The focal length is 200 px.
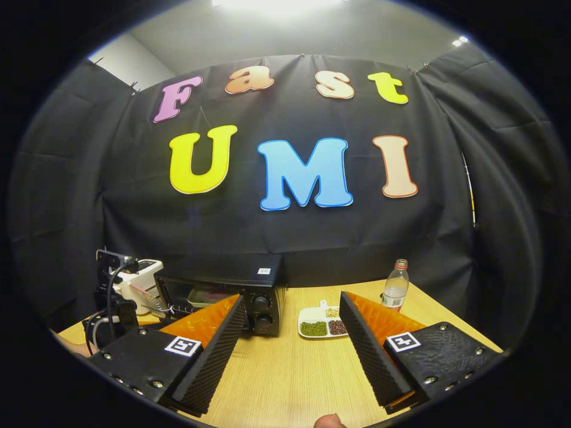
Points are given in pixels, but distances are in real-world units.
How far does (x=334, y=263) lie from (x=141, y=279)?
27.99 inches

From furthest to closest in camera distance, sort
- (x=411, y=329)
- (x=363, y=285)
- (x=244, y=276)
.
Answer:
(x=363, y=285)
(x=244, y=276)
(x=411, y=329)

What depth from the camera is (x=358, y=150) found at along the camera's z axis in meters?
0.705

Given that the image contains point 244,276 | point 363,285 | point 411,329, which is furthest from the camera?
point 363,285

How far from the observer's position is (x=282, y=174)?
2.338ft

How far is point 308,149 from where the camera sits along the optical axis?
714mm

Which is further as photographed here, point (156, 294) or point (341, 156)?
point (341, 156)

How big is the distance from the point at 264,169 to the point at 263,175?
2.8cm

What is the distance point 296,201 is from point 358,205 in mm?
243

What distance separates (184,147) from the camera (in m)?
0.740

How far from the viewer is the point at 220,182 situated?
0.730m

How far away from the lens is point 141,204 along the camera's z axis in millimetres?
757

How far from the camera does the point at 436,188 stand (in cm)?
67.8

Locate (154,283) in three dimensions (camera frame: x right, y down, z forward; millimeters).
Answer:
(-456, 271, 505)

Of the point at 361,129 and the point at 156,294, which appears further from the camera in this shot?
the point at 361,129

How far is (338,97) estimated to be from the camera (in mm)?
713

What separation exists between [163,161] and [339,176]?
811 mm

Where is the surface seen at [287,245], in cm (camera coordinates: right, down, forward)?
(0.8, 13.5, 71.7)

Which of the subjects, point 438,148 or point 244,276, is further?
point 438,148

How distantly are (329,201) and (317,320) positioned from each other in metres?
0.473

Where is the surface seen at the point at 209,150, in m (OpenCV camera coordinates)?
(-0.331, -0.315, 0.736)

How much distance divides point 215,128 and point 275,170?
14.73 inches

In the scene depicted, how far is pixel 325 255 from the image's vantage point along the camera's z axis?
2.330 feet
